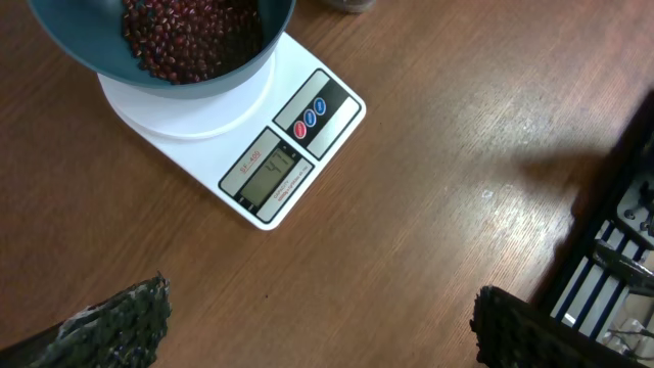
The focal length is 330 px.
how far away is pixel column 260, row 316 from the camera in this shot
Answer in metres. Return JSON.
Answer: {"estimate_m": 0.294}
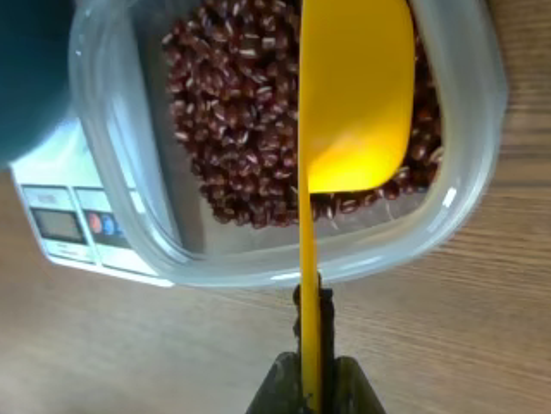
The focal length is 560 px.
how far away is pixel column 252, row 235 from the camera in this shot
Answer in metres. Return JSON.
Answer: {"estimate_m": 0.232}
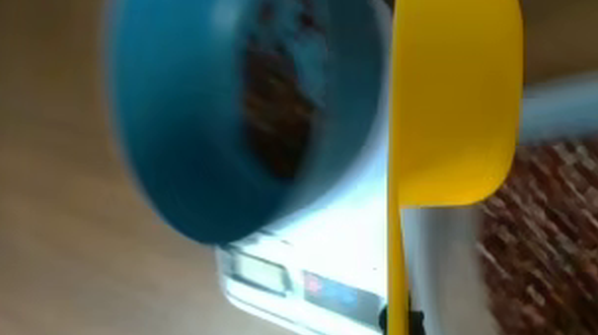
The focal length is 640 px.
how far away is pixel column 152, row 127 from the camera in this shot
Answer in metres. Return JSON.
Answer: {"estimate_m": 0.377}
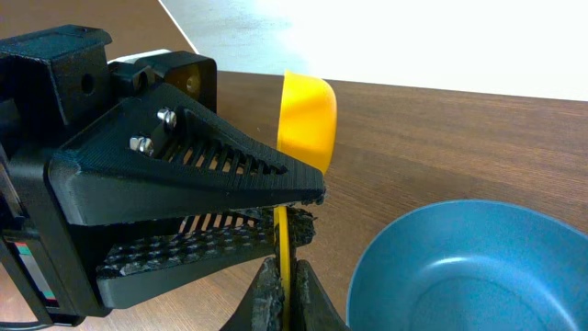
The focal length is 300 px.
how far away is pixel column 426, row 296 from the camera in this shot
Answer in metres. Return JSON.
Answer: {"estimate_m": 0.255}
